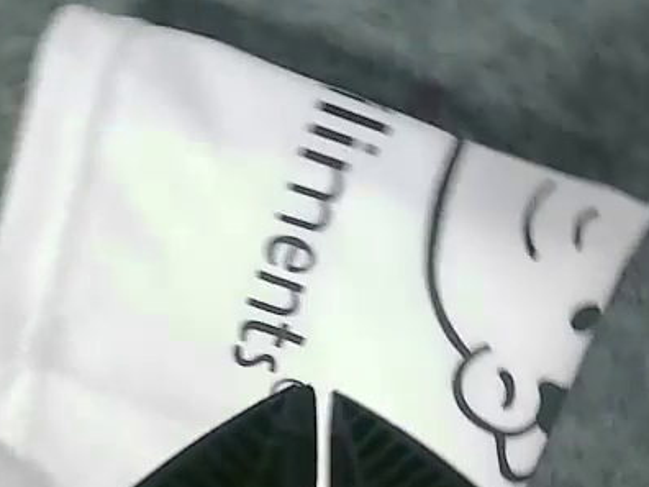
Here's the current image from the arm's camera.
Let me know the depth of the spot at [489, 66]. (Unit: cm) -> 20.2
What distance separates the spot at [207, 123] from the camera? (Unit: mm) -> 197
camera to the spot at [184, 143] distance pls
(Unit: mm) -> 199
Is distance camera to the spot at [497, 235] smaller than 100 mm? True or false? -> False.
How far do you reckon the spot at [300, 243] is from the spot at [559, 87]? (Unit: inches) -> 3.3
